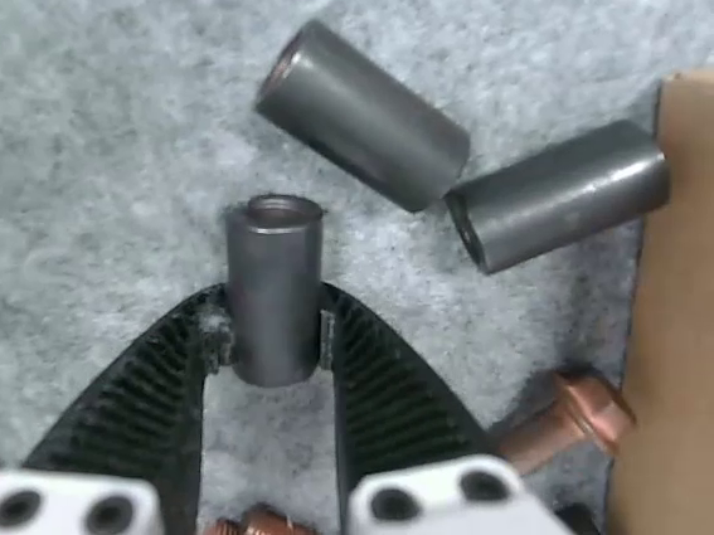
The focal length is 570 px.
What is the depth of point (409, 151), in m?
0.11
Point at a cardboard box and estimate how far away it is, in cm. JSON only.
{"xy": [675, 307], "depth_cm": 13.0}
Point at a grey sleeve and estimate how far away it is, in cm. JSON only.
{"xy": [273, 291], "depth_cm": 11.3}
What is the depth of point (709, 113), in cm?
11.3
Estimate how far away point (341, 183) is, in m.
0.13
